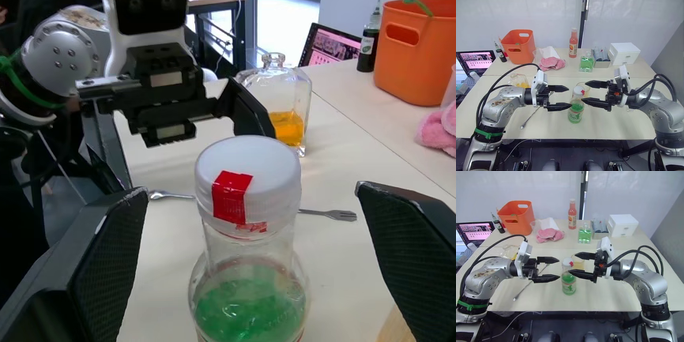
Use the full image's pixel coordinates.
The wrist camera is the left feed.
what's the real distance the liquid seen at [287, 127] to the square bottle seen at [277, 105]
(Unit: millimeters) Just the number. 36
what's the real distance the spot at [395, 230] to the spot at [312, 209]
(Unit: millimeters) Just the number. 288
what's the real distance the spot at [245, 195] to the spot at [203, 212]
(Unit: millimeters) Just the number. 19
what's the real distance the spot at [431, 339] to the spot at [213, 240]
(Unit: millimeters) Just the number. 66
How far into the scene is the liquid seen at [287, 127], counting from the camera? (Unit: millimeters) Just the number. 416
Tell me the distance from the camera to the spot at [395, 230]. (Unit: millimeters) Just the number. 81
In terms of distance to the camera, which is greater: the spot at [203, 212] or the square bottle seen at [277, 105]? square bottle seen at [277, 105]
I need to know which is nearer the camera, the spot at [431, 339] or the spot at [213, 240]. spot at [431, 339]
